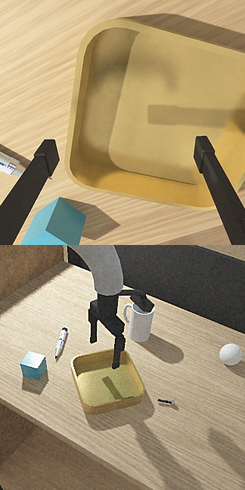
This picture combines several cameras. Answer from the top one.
Prompt: Work out how far the tray seen at (165,110) is from the cube seen at (55,225). (in centimeters) Roughly is fine. Write numbers in words.
Response: Nineteen centimetres

Prompt: Tell me which of the cube seen at (55,225) and point (164,90) is more distant from the lens.
Response: The cube seen at (55,225)

Prompt: the camera and the tray seen at (165,110) more than 10 centimetres apart? (Y/N)
Response: Y

Prompt: What is the Euclidean distance between point (4,92) and point (164,90), in centimeters? Roughly is fine. Write numbers in words.
Response: Seventeen centimetres

